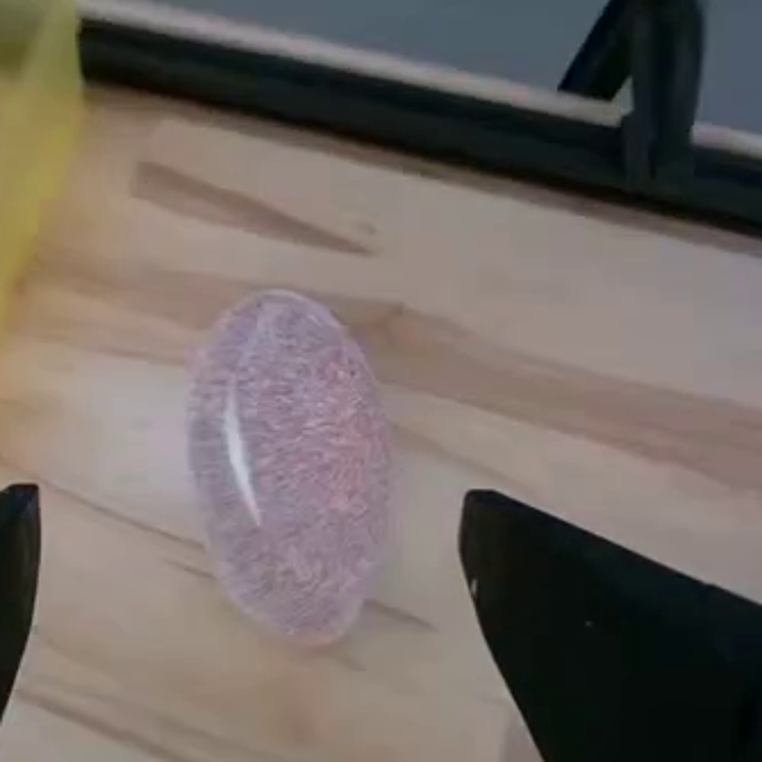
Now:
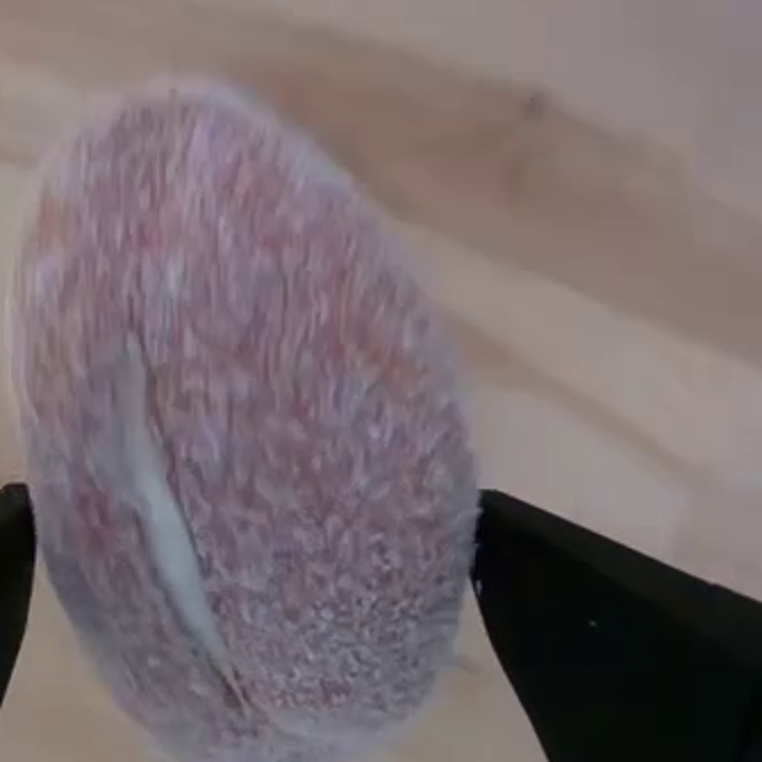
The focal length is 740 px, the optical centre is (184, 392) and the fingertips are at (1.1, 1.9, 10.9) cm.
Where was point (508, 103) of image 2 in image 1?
[384, 309]
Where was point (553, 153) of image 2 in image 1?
[413, 330]
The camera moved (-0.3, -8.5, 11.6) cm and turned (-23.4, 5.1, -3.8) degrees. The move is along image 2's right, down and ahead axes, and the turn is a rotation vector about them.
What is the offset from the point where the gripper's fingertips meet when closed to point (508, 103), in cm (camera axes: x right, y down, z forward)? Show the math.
In image 1: (384, 309)
Lens distortion: small
Corrected for the turn = (384, 309) rotated by (23.4, -5.1, 3.8) degrees = (353, -12)
Parallax in x = 353 − 508 = -155 px
Pixels from centre = 353 − 184 = 169 px
Depth = (focal length × move right − pixels from centre × move ahead) ÷ parallax = (740 × (-0.3) − 169 × 11.6) ÷ (-155) = (-222 − 1960.4) ÷ (-155) = -2182.4 ÷ (-155) = 14.1 cm
Right of the camera = (x − centre x) × depth ÷ focal length = (508 − 184) × 14.1 ÷ 740 = 6.2 cm
Down from the camera = (y − centre y) × depth ÷ focal length = (103 − 392) × 14.1 ÷ 740 = -5.5 cm
From the fingertips = (right, down, depth) − fingertips = (6.2, -5.5, 14.1) − (1.1, 1.9, 10.9) = (5.1, -7.4, 3.2) cm
Would closing now pinch that exact spot? no
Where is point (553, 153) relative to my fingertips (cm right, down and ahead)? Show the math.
In image 1: (413, 330)
Lens distortion: small
Corrected for the turn = (413, 330) rotated by (23.4, -5.1, 3.8) degrees = (380, 17)
Parallax in x = 380 − 553 = -173 px
Pixels from centre = 380 − 184 = 196 px
Depth = (focal length × move right − pixels from centre × move ahead) ÷ parallax = (740 × (-0.3) − 196 × 11.6) ÷ (-173) = (-222 − 2273.6) ÷ (-173) = -2495.6 ÷ (-173) = 14.4 cm
Right of the camera = (x − centre x) × depth ÷ focal length = (553 − 184) × 14.4 ÷ 740 = 7.2 cm
Down from the camera = (y − centre y) × depth ÷ focal length = (153 − 392) × 14.4 ÷ 740 = -4.7 cm
From the fingertips = (right, down, depth) − fingertips = (7.2, -4.7, 14.4) − (1.1, 1.9, 10.9) = (6.1, -6.6, 3.5) cm
Would closing now pinch that exact spot? no
